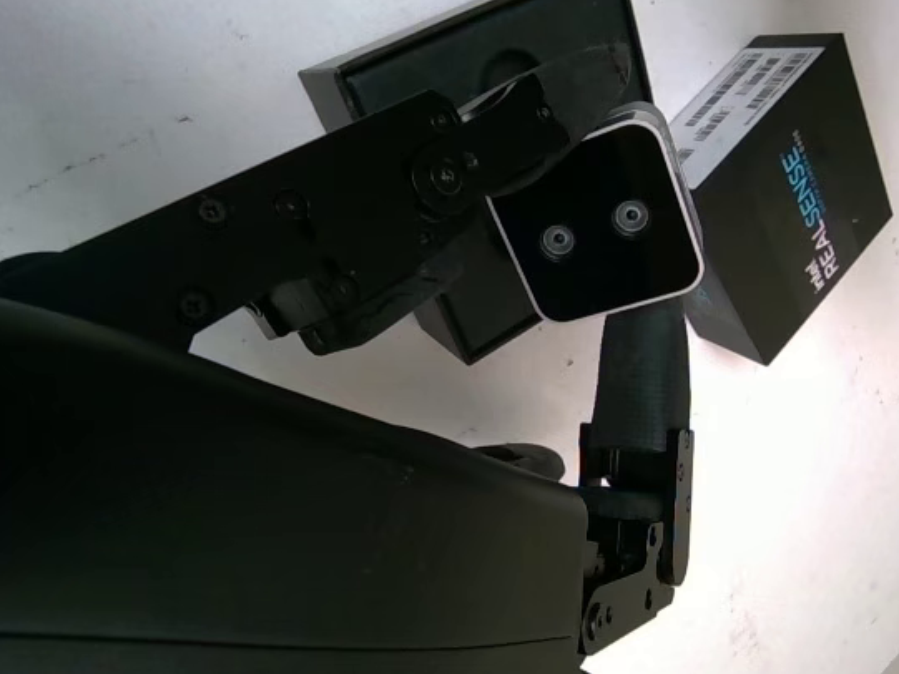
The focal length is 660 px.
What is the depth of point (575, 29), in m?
0.176
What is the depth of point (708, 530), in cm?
35.3
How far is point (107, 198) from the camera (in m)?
0.166
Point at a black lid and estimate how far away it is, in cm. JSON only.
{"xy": [785, 193], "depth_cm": 24.2}
